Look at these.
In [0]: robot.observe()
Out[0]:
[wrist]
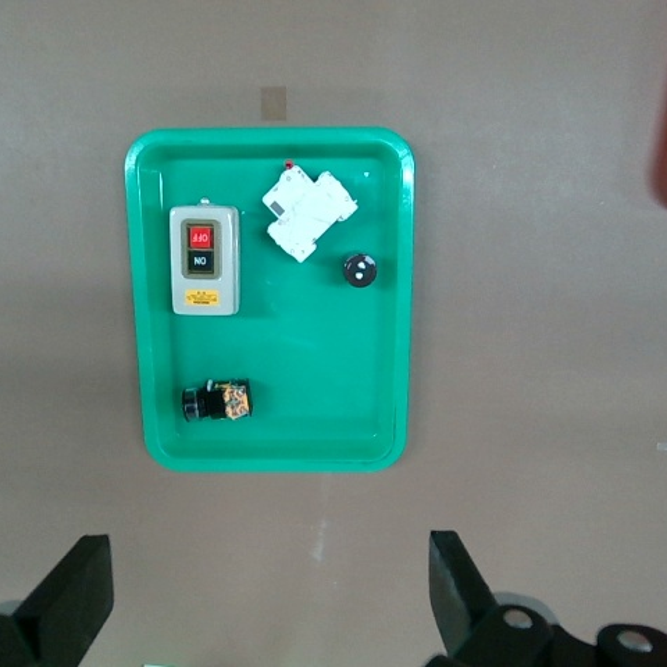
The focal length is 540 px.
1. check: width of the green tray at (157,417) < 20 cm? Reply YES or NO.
NO
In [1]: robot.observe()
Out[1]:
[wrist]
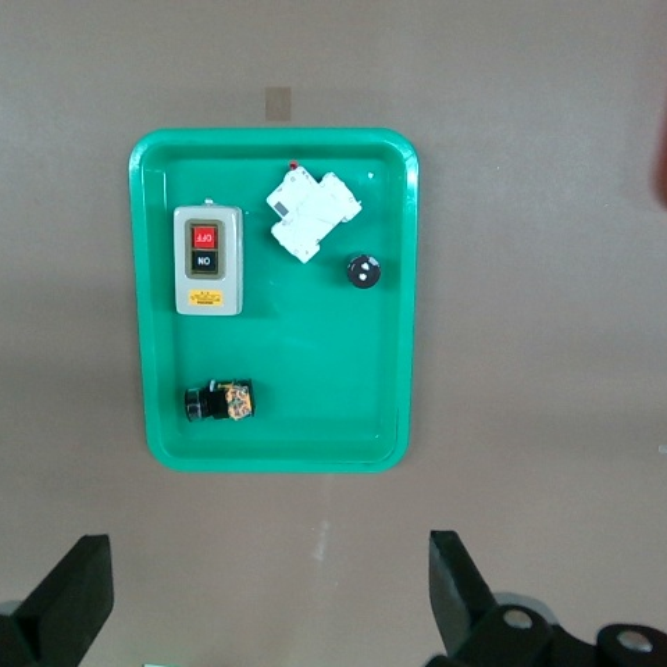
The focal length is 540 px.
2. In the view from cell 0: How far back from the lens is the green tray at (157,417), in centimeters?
approx. 53.3 cm
